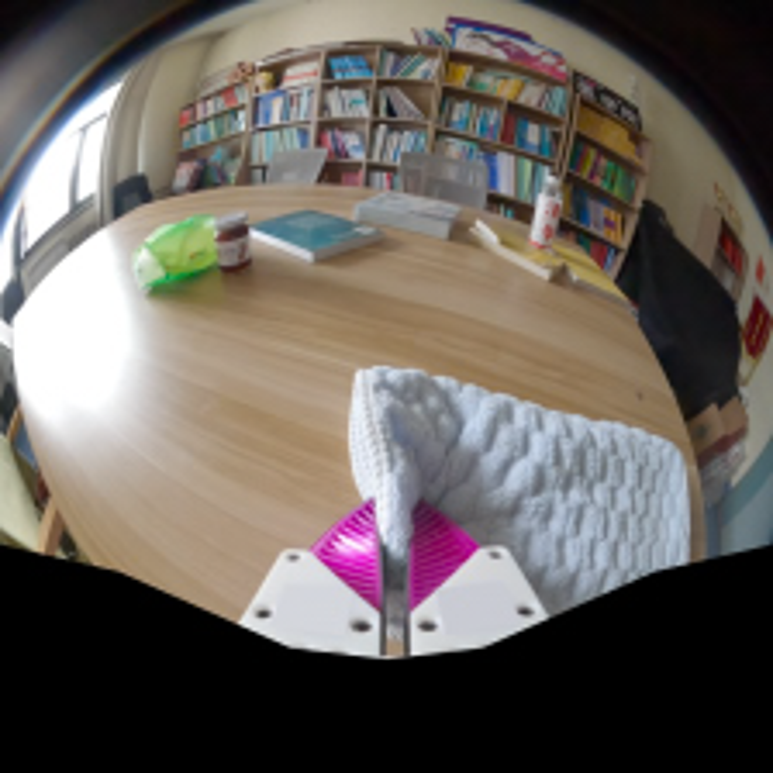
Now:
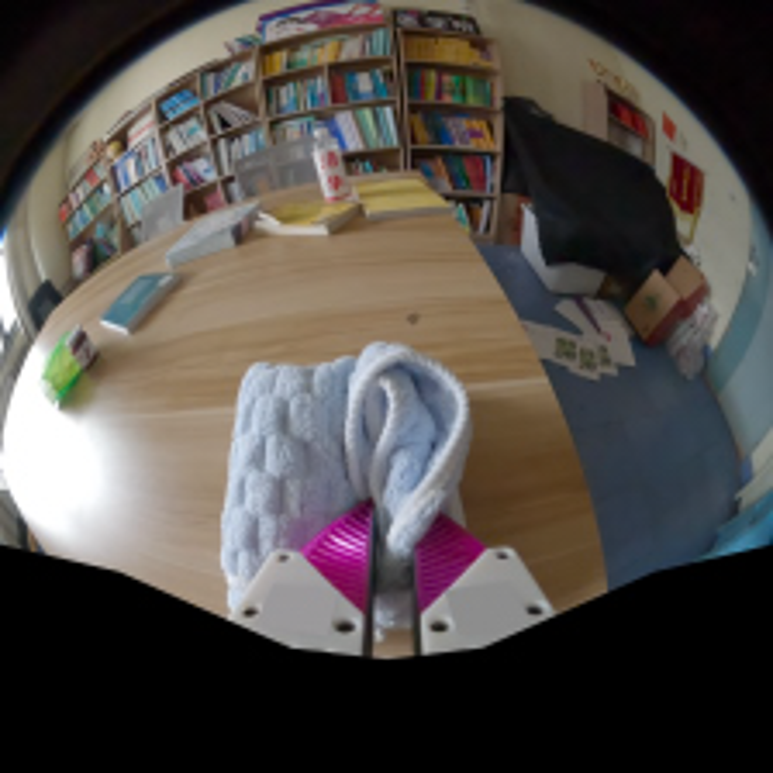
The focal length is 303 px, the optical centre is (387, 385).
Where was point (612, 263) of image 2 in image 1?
[683, 387]
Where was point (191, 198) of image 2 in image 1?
[329, 167]
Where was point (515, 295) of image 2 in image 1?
hidden
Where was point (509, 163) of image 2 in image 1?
[628, 263]
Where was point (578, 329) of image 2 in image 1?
hidden
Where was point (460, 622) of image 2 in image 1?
on the gripper
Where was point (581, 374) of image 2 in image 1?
hidden
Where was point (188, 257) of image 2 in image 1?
[383, 221]
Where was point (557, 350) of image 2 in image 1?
hidden
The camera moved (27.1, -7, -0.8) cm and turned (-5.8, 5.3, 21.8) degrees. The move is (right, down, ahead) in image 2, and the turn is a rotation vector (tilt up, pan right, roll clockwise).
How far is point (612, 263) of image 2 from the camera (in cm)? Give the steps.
Same point in image 1: (683, 387)
Lens distortion: too large to triangulate
Estimated depth ≈ 123.6 cm
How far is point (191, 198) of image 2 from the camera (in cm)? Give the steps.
Same point in image 1: (329, 167)
Lens distortion: too large to triangulate
Estimated depth ≈ 150.9 cm
